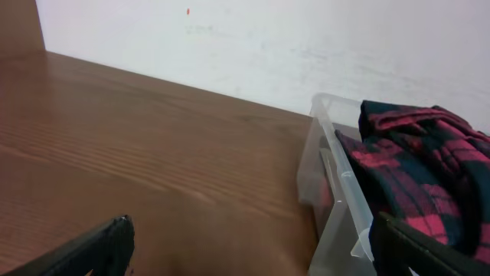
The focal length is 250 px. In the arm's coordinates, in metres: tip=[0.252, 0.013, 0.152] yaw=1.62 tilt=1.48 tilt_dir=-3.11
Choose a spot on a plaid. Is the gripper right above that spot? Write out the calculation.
Plaid: at (429, 169)
Spot straight below the gripper: below the picture
Offset right in the picture ≈ 0.166 m
Offset up in the picture ≈ 0.103 m
Picture right, in the arm's axes = (cos(yaw), sin(yaw)) = (cos(1.62), sin(1.62)) = (-0.049, 0.999)
Picture up, in the arm's axes = (-sin(yaw), cos(yaw)) = (-0.999, -0.049)
Move = offset right × picture right + offset up × picture up = 0.166 × (-0.049, 0.999) + 0.103 × (-0.999, -0.049) = (-0.111, 0.161) m
Goal = tip + move = (0.252, 0.013) + (-0.111, 0.161) = (0.141, 0.174) m
Length of the move = √((-0.111)² + 0.161²) = 0.196 m
Lined up (within 0.02 m)? 0.196 ≥ 0.02, so no
